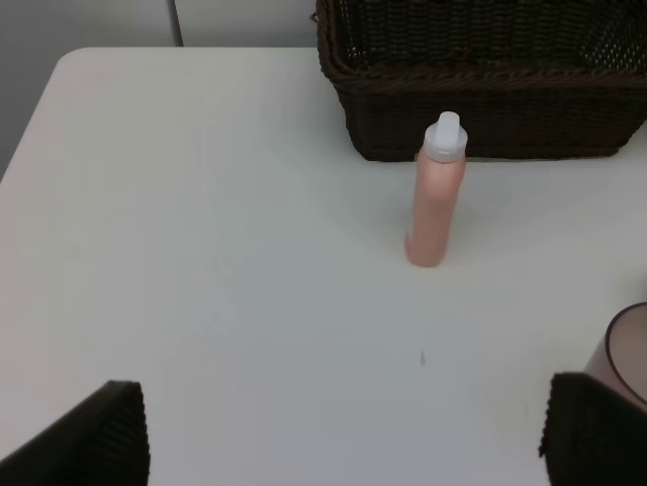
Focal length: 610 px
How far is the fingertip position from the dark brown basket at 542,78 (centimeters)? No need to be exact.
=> About 40 centimeters straight-line.
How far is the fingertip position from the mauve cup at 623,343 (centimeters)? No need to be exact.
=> About 25 centimeters straight-line.
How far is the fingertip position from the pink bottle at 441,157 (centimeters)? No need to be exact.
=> About 29 centimeters straight-line.
